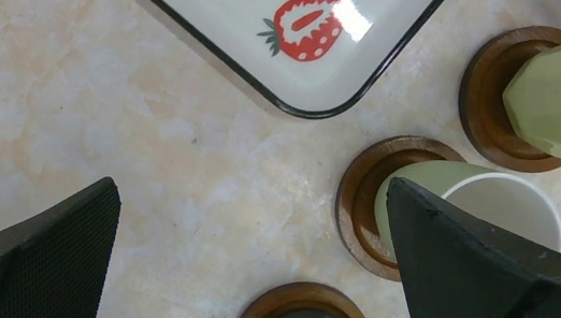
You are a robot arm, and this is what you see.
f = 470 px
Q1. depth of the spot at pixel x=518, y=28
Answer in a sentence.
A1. From the lens, the spot at pixel x=518, y=28 is about 35.4 centimetres away.

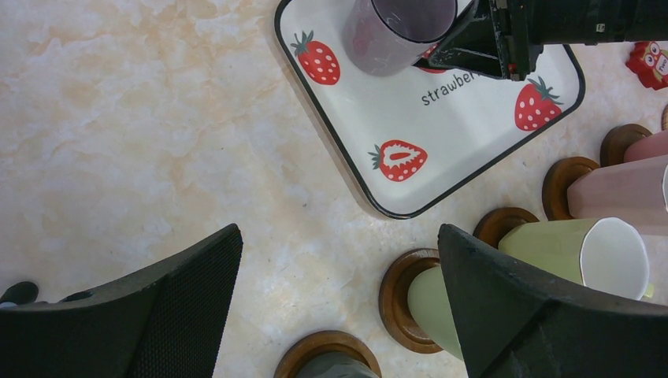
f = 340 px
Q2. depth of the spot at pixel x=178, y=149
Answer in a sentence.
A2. From the lens, the spot at pixel x=178, y=149 is about 31.7 centimetres away.

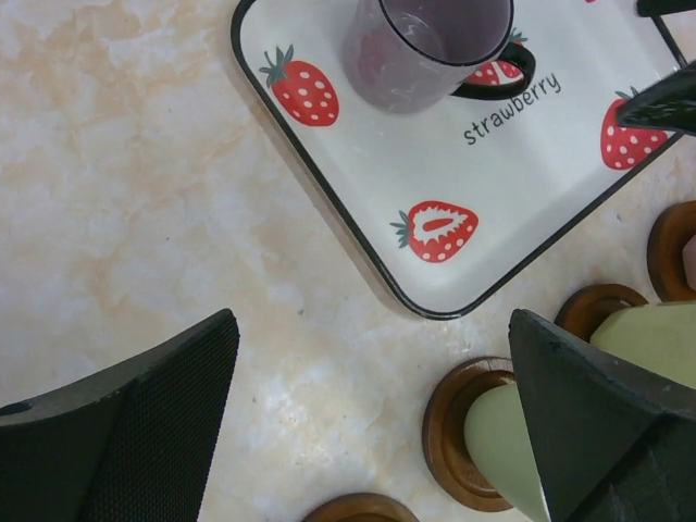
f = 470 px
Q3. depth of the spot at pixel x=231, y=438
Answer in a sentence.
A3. From the lens, the spot at pixel x=231, y=438 is about 30.2 centimetres away.

